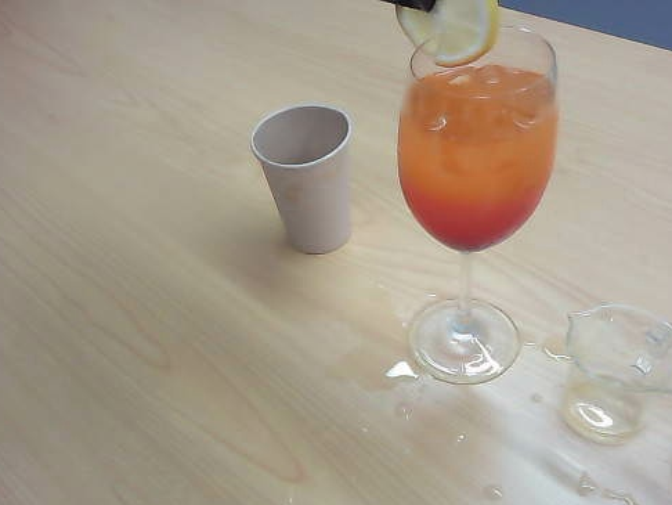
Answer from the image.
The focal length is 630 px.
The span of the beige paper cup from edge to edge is 6 cm.
